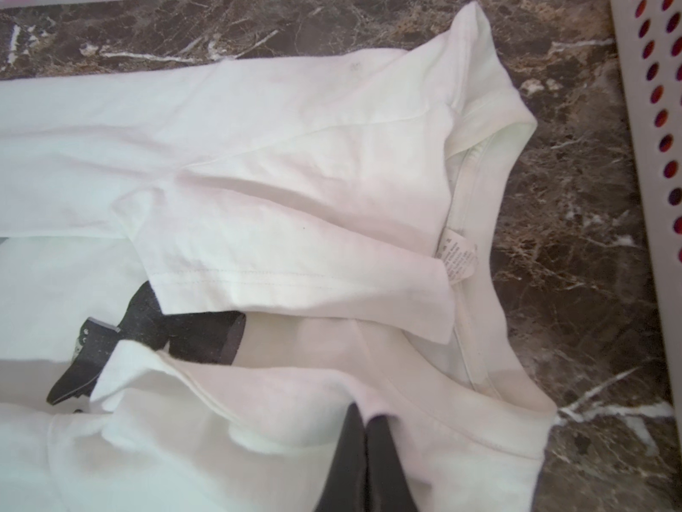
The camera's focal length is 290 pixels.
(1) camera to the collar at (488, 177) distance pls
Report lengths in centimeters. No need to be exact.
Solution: 17 cm
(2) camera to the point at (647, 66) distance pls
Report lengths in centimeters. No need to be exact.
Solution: 16 cm
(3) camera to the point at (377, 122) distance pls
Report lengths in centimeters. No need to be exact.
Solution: 17 cm
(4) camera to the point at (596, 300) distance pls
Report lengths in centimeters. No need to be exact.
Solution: 15 cm
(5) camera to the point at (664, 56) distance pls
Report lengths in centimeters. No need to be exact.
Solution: 15 cm
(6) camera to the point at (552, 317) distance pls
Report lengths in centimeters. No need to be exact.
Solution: 15 cm
